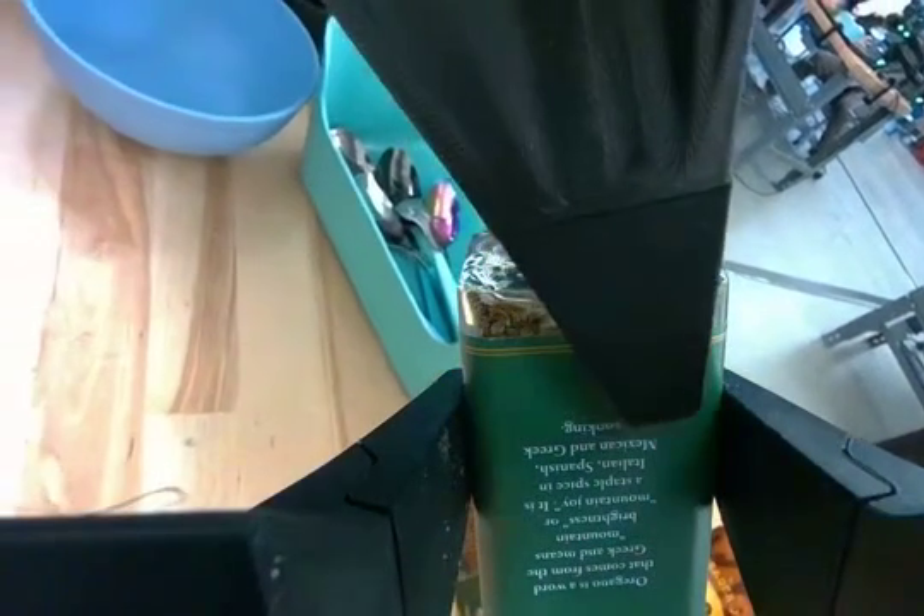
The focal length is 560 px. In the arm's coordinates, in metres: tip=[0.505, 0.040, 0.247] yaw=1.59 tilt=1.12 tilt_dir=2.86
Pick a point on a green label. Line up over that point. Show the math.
Green label: pixel (591, 497)
Going straight down, the gripper lands at: (296, 605)
Offset right in the picture ≈ -0.007 m (as if seen from straight overhead; perspective puts the point's pixel right of the landing spot)
Offset up in the picture ≈ -0.023 m (as if seen from straight overhead; perspective puts the point's pixel above the landing spot)
Picture right, in the arm's axes = (cos(yaw), sin(yaw)) = (cos(1.59), sin(1.59)) = (-0.019, 1.000)
Picture up, in the arm's axes = (-sin(yaw), cos(yaw)) = (-1.000, -0.019)
Move = offset right × picture right + offset up × picture up = -0.007 × (-0.019, 1.000) + (-0.023) × (-1.000, -0.019) = (0.023, -0.007) m
New position = tip + move = (0.505, 0.040) + (0.023, -0.007) = (0.528, 0.033) m
Length of the move = √(0.023² + (-0.007)²) = 0.024 m
Already lined up (within 0.02 m)? 0.024 ≥ 0.02, so no
